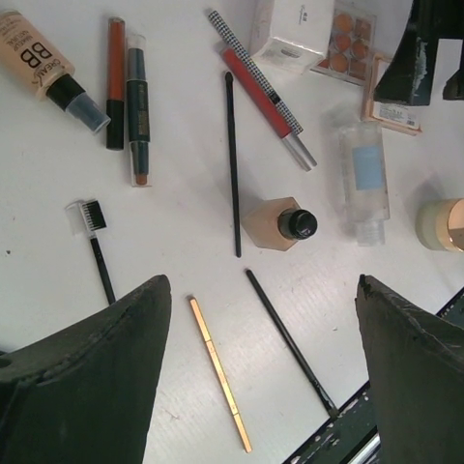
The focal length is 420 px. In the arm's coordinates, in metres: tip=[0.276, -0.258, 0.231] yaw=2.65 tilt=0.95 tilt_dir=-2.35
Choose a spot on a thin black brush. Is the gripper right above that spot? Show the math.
Thin black brush: at (89, 208)
Going straight down, the gripper lands at: (169, 258)
Error right in the image ≈ -0.064 m
Error up in the image ≈ 0.042 m
Image right, in the arm's axes = (cos(yaw), sin(yaw)) = (cos(2.65), sin(2.65)) = (-0.882, 0.472)
Image up, in the arm's axes = (-sin(yaw), cos(yaw)) = (-0.472, -0.882)
Move = error right × image right + error up × image up = -0.064 × (-0.882, 0.472) + 0.042 × (-0.472, -0.882) = (0.037, -0.067) m
Target = tip + move = (0.276, -0.258) + (0.037, -0.067) = (0.313, -0.325) m
Distance to move = √(0.037² + (-0.067)²) = 0.077 m
Lined up (within 0.02 m)? 0.077 ≥ 0.02, so no
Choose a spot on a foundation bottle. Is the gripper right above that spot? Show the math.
Foundation bottle: at (13, 41)
Going straight down, the gripper lands at: (169, 258)
Error right in the image ≈ -0.111 m
Error up in the image ≈ 0.153 m
Image right, in the arm's axes = (cos(yaw), sin(yaw)) = (cos(2.65), sin(2.65)) = (-0.882, 0.472)
Image up, in the arm's axes = (-sin(yaw), cos(yaw)) = (-0.472, -0.882)
Move = error right × image right + error up × image up = -0.111 × (-0.882, 0.472) + 0.153 × (-0.472, -0.882) = (0.026, -0.187) m
Target = tip + move = (0.276, -0.258) + (0.026, -0.187) = (0.302, -0.445) m
Distance to move = √(0.026² + (-0.187)²) = 0.189 m
Lined up (within 0.02 m)? 0.189 ≥ 0.02, so no
